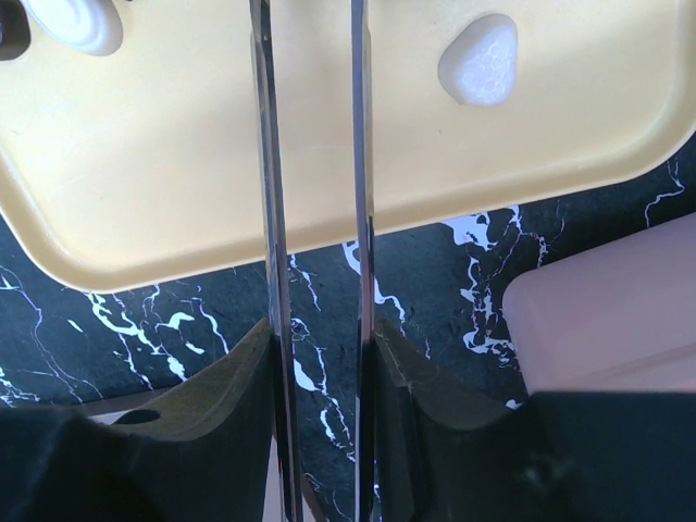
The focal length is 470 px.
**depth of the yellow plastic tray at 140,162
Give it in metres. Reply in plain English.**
The picture puts the yellow plastic tray at 140,162 at a depth of 0.213 m.

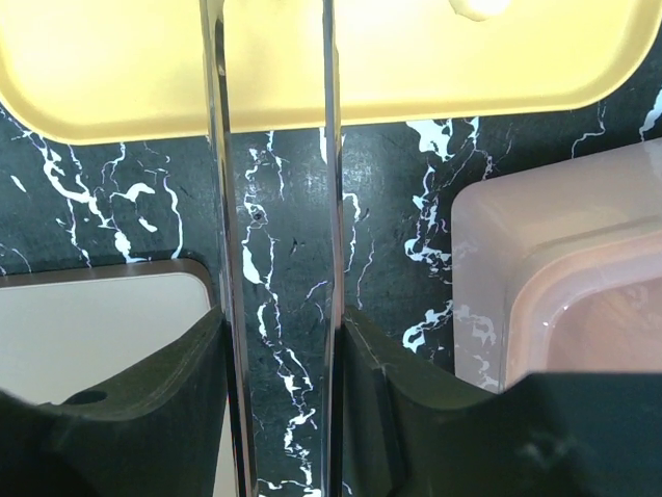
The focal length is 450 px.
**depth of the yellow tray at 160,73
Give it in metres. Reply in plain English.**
The picture puts the yellow tray at 160,73 at a depth of 0.206 m.

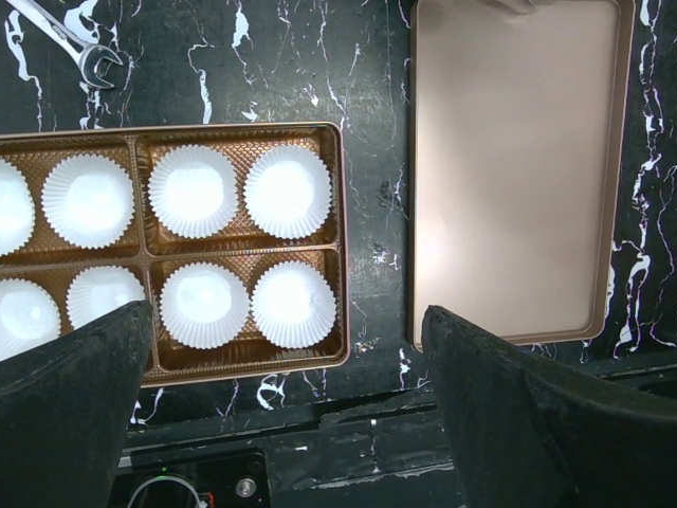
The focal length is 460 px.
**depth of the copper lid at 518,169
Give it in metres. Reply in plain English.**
The picture puts the copper lid at 518,169 at a depth of 0.449 m.

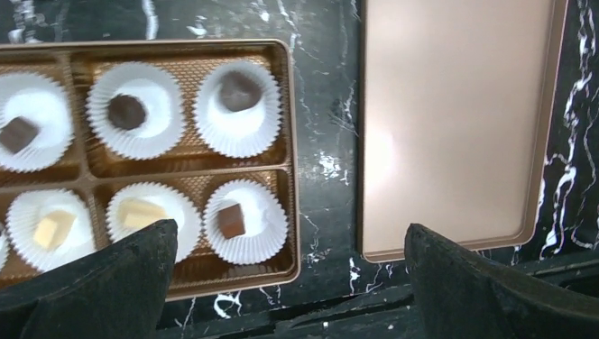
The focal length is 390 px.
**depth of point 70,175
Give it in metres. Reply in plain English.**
The picture puts point 70,175 at a depth of 0.302 m.

